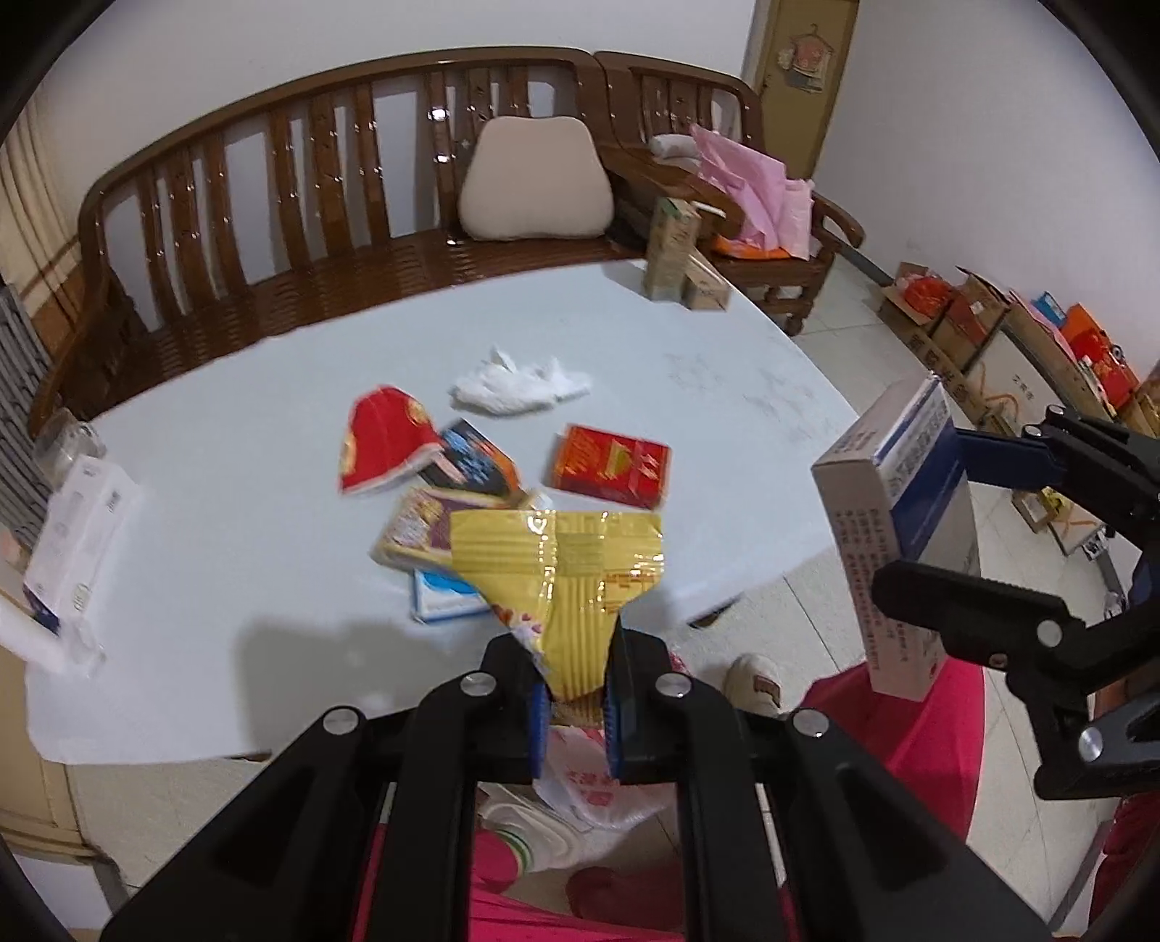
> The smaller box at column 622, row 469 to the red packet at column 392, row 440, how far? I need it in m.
0.193 m
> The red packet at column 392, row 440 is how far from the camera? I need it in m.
0.351 m
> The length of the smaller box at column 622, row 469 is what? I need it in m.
0.091 m
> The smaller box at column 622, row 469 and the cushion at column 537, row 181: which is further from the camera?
the cushion
